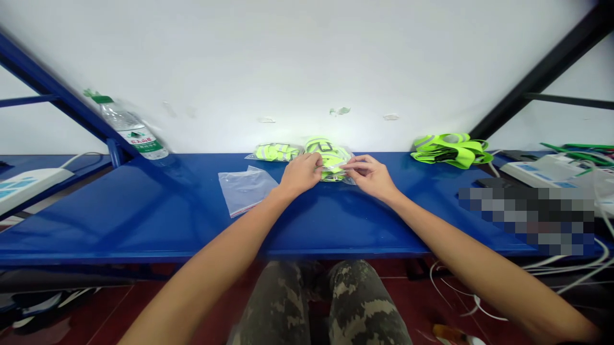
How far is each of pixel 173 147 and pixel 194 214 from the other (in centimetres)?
34.9

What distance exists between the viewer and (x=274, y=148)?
45.5 centimetres

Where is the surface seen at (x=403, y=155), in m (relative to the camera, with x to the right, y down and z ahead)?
(0.359, -0.087, 0.559)

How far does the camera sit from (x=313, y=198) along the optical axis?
0.376 meters

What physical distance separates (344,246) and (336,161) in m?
0.233

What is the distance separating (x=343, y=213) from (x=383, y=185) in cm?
13.3

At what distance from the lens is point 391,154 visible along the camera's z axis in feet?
1.935

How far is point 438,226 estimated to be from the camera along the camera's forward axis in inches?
9.17

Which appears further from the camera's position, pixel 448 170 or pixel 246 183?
pixel 448 170

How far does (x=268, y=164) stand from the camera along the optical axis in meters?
0.499

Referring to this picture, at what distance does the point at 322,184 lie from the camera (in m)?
0.381

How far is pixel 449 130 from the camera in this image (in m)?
0.495

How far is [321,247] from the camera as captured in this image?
0.937 ft

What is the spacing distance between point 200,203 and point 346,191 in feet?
1.936

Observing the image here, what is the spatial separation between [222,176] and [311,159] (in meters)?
0.256

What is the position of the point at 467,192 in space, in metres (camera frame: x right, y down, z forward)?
(0.368, 0.058, 0.343)

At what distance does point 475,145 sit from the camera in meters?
0.433

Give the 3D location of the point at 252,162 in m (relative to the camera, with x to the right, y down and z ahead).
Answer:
(-0.190, -0.051, 0.527)

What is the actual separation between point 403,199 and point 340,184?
0.146 m
